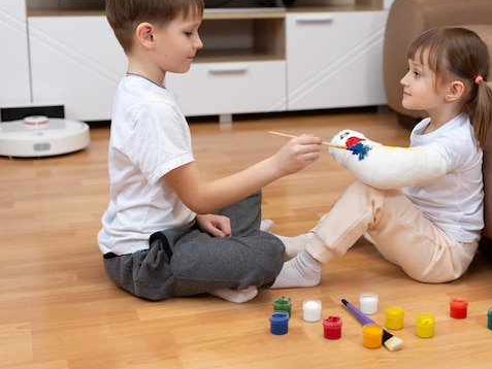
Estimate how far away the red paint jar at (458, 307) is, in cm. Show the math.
Edge pixels: (458, 298), (458, 319)
Actual span ≈ 4.3 cm
Span in the image = 319 - 298 = 21 px
Focal length ≈ 1430 px
Depth = focal length × actual span / span in the image = 1430 × 4.3 / 21 = 292.8 cm
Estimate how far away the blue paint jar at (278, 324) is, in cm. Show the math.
Edge pixels: (279, 311), (279, 335)
Actual span ≈ 4.7 cm
Span in the image = 335 - 311 = 24 px
Depth = focal length × actual span / span in the image = 1430 × 4.7 / 24 = 280.0 cm
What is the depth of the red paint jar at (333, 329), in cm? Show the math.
Edge pixels: (332, 315), (332, 340)
Actual span ≈ 4.8 cm
Span in the image = 340 - 315 = 25 px
Depth = focal length × actual span / span in the image = 1430 × 4.8 / 25 = 274.6 cm
